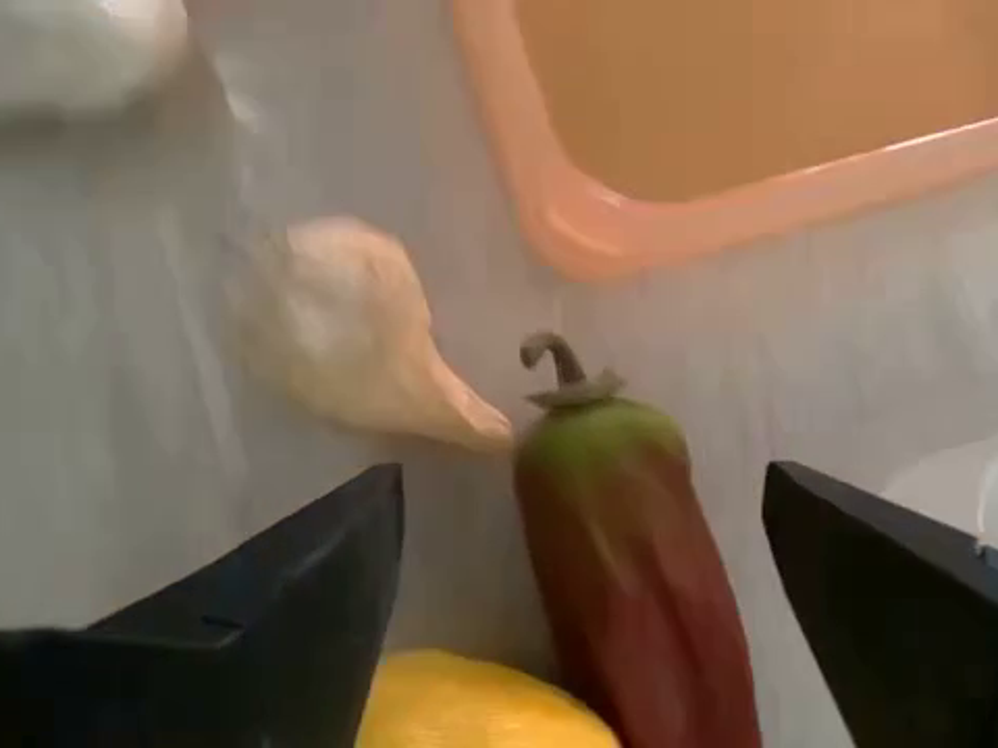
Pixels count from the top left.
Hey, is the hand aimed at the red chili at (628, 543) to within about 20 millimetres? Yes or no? no
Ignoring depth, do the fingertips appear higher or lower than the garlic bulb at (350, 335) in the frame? The fingertips are lower in the frame.
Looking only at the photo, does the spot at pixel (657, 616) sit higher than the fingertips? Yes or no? No.
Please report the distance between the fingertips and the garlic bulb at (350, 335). Distance is 5.9 centimetres.
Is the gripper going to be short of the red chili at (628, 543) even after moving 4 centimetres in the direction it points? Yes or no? no
